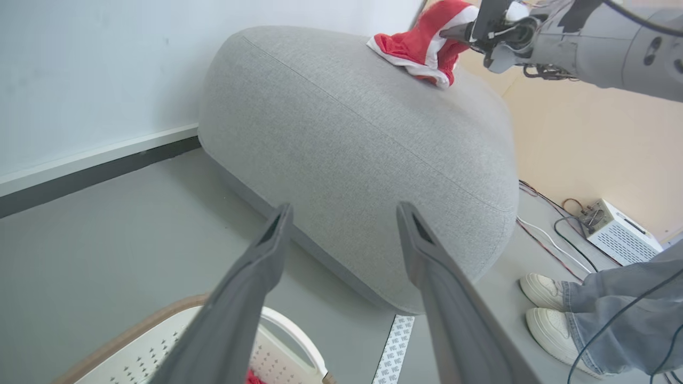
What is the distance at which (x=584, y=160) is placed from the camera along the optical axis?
4.100 feet

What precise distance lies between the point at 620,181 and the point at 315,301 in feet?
5.279

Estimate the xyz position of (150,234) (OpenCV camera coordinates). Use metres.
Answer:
(-0.334, 0.054, 0.443)

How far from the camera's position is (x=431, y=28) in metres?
0.436

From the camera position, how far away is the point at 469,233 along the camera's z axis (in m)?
0.356

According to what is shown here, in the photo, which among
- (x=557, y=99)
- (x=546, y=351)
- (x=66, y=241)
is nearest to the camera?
(x=66, y=241)

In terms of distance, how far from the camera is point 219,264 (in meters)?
0.458

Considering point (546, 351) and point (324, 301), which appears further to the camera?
point (546, 351)

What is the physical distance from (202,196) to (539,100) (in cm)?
153.9

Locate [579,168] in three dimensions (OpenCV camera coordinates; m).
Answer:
(1.202, -0.181, 1.271)

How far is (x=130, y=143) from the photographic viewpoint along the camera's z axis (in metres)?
0.482

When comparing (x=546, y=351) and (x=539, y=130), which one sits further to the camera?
(x=539, y=130)

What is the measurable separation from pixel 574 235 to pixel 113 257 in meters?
1.658

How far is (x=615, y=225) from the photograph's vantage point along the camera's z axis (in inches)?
43.86

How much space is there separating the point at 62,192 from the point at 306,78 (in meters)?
0.459

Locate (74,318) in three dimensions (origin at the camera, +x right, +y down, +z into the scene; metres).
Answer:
(-0.352, 0.150, 0.319)

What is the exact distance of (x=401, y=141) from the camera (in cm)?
36.7

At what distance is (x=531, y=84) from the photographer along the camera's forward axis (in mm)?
1242

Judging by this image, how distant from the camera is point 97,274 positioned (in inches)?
14.46

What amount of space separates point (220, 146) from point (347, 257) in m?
0.300

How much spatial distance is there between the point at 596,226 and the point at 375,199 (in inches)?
55.95

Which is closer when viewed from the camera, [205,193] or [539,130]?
[205,193]

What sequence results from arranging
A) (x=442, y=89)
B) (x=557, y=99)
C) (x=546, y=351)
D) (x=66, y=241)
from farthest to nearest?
(x=557, y=99) > (x=546, y=351) > (x=442, y=89) > (x=66, y=241)
